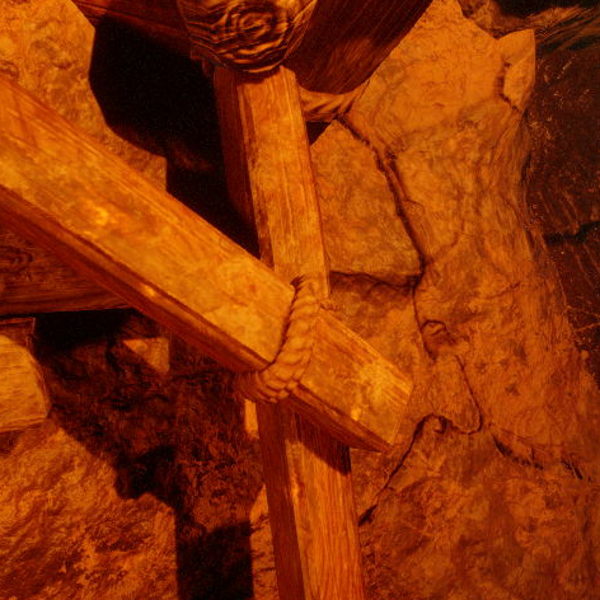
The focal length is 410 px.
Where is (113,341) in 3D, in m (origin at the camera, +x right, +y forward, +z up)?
(-0.62, 1.37, -0.14)

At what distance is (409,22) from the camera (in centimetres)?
104

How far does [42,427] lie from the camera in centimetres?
119

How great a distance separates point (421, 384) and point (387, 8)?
1502 mm

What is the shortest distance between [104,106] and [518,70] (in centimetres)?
183

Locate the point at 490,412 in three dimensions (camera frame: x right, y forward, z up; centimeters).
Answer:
(99, 208, -58)

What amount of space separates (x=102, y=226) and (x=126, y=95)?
2.69 feet

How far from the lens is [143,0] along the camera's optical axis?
1060 millimetres

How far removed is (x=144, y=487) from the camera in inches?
55.5

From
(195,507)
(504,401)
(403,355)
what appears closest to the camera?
(195,507)

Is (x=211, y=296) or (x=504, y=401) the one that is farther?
(x=504, y=401)

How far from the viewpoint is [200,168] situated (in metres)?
1.56

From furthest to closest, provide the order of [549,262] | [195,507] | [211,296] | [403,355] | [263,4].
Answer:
[549,262], [403,355], [195,507], [263,4], [211,296]

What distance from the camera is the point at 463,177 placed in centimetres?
206

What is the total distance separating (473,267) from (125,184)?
5.87 feet

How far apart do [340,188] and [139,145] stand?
2.94ft

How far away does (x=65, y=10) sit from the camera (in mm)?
1034

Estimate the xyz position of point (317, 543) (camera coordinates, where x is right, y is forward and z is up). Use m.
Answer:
(0.04, 0.89, -0.54)

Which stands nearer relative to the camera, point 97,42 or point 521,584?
point 97,42

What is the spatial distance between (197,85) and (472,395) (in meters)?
1.87

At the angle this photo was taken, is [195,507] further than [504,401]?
No

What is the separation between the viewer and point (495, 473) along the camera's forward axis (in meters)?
2.02

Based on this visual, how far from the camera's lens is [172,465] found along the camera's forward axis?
4.82 feet
